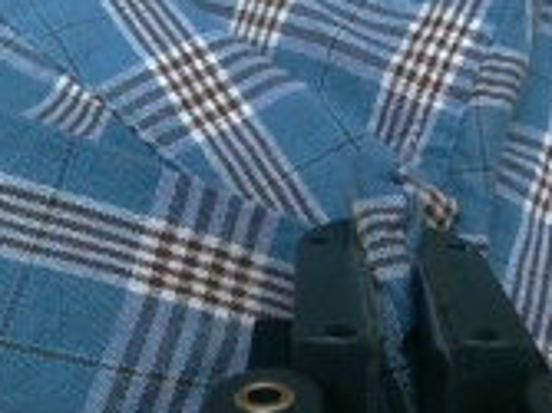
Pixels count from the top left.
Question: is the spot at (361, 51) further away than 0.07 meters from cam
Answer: Yes.

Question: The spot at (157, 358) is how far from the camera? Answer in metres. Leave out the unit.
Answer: 0.091

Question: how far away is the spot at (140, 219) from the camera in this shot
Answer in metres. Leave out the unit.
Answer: 0.096

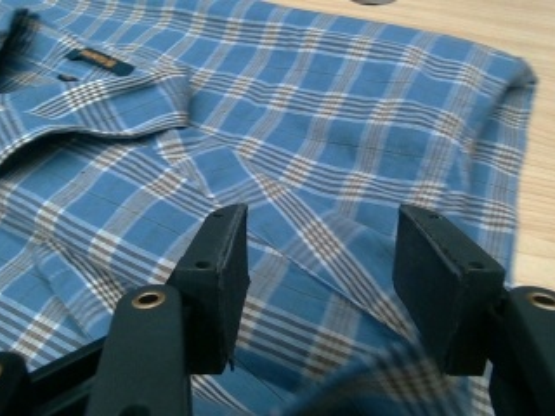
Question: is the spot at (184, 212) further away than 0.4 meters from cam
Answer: No.

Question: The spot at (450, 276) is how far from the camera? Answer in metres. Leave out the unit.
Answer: 0.073

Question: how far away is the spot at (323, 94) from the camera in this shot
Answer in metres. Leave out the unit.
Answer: 0.213

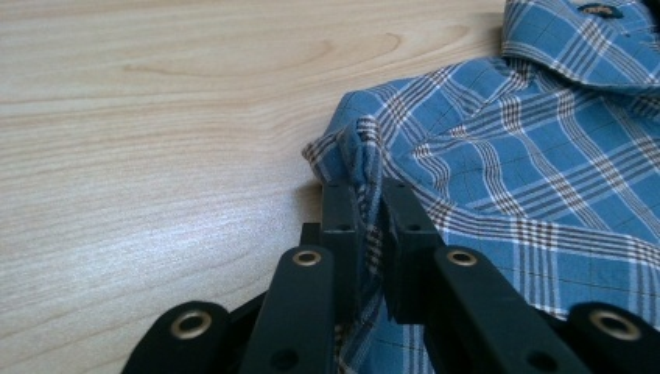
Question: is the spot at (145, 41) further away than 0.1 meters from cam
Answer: Yes.

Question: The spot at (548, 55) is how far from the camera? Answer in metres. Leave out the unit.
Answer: 0.191

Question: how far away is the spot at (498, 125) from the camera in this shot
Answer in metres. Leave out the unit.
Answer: 0.172

